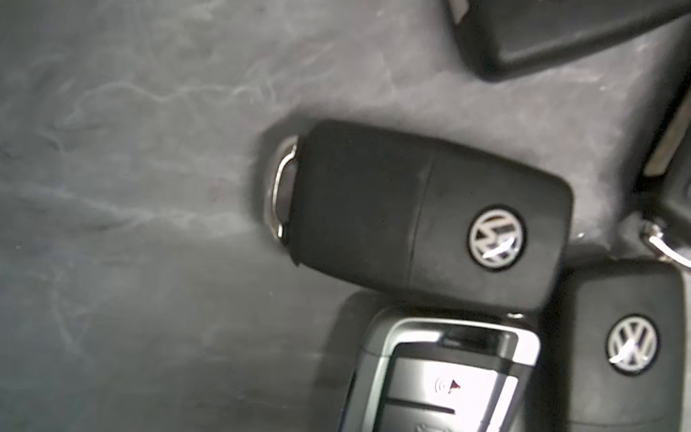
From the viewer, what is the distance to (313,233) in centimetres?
9.9

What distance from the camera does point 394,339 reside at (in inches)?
3.95

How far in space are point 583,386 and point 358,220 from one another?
65 mm

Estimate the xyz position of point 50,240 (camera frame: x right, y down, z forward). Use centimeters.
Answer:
(-7.0, 0.6, 11.0)

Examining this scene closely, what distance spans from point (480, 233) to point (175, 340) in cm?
7.8

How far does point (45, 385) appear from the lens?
109 millimetres

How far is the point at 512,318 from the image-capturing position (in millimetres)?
103

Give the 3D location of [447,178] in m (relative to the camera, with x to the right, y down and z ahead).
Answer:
(0.022, -0.007, 0.100)

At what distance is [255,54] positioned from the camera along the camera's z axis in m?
0.11

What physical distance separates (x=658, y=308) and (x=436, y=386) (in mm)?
56

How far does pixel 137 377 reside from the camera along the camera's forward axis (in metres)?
0.11

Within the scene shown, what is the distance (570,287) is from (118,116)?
112 mm

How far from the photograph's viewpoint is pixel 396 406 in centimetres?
9.9

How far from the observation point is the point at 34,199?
0.359 feet

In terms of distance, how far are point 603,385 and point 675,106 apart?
2.68 inches

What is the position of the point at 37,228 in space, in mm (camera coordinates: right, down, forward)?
(-73, 3, 109)

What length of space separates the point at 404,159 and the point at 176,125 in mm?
54

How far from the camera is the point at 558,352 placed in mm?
103
